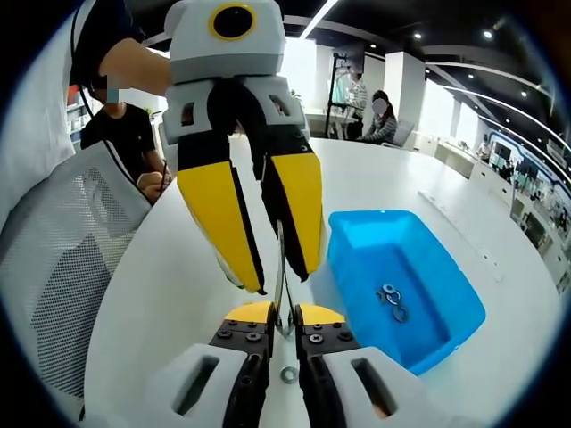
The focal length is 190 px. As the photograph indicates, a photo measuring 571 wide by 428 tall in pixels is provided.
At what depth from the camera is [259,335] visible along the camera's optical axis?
0.227 ft

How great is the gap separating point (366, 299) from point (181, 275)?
7.03 inches

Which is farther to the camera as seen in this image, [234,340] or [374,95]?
[374,95]

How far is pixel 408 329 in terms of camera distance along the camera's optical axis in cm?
12.9

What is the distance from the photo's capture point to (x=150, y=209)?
0.890 feet

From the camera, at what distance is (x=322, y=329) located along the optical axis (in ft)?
0.26

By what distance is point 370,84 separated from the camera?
3206 mm

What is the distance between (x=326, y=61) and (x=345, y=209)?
14.693 ft

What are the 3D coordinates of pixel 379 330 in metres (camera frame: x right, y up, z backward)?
(0.062, -0.075, -0.098)

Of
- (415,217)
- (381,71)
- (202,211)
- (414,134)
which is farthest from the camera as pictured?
(381,71)

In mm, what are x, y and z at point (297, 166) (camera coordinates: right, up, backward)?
(5, 22, -78)

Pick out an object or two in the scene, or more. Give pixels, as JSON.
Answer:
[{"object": "tweezers", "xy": [281, 277]}]

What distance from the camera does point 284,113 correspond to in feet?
0.30

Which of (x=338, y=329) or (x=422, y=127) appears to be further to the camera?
(x=422, y=127)

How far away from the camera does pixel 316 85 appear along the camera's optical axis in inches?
131.92

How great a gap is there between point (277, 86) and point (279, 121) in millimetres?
39

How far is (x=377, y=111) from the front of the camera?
171.8 centimetres

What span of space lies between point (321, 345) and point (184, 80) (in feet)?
0.54
